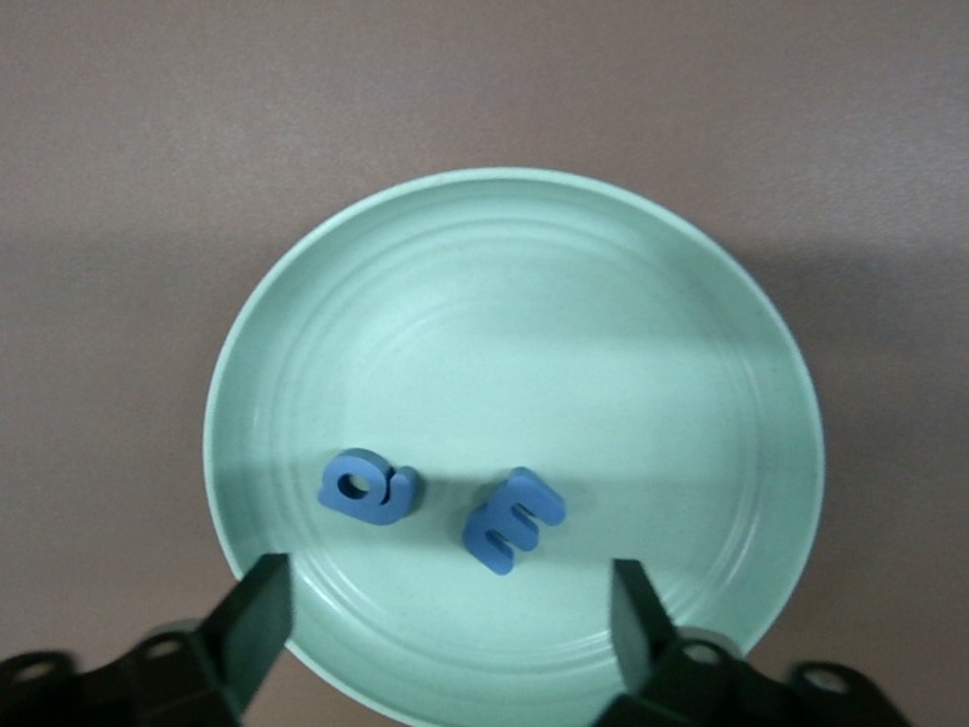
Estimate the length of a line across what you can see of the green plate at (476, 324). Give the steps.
Physical size ~ 19.5 cm
Edges: (205, 446), (821, 446)
Size in pixels = 821 - 205 = 616 px
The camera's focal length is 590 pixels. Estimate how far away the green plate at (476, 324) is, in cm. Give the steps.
Depth = focal length * physical size / size in pixels = 590 * 19.5 / 616 = 18.7 cm
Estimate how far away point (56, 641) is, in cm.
25.0
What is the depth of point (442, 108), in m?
0.19
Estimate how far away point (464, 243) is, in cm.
19.0
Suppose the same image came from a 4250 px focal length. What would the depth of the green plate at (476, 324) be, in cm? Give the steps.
Depth = focal length * physical size / size in pixels = 4250 * 19.5 / 616 = 134.5 cm
